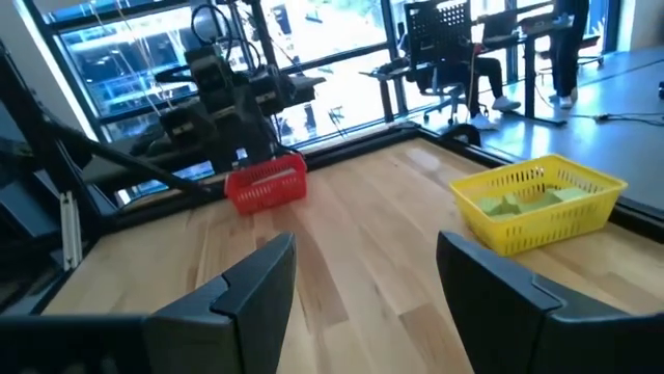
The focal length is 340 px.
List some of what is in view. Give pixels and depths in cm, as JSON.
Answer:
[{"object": "red bin", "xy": [267, 187], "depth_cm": 61.5}]

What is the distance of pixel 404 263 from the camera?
40.7 cm

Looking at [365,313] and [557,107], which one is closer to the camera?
[365,313]

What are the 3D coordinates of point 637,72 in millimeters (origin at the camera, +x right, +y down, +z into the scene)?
(3122, -1215, 3492)

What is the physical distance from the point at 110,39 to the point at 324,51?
6.613 feet

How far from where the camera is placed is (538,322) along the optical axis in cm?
6.0

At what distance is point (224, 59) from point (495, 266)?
1.845 feet

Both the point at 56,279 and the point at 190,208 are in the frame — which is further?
the point at 190,208

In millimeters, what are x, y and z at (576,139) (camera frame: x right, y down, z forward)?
(1791, -367, 2521)

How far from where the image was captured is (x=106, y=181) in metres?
0.92

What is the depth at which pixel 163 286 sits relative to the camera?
473 millimetres

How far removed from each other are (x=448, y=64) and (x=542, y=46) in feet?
4.88

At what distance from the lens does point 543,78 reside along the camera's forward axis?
11.302 ft

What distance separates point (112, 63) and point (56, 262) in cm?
325.8

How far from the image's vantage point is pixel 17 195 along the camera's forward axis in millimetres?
1824

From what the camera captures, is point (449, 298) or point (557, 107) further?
point (557, 107)

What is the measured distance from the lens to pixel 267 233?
54.7cm

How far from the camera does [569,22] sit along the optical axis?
2.67 meters
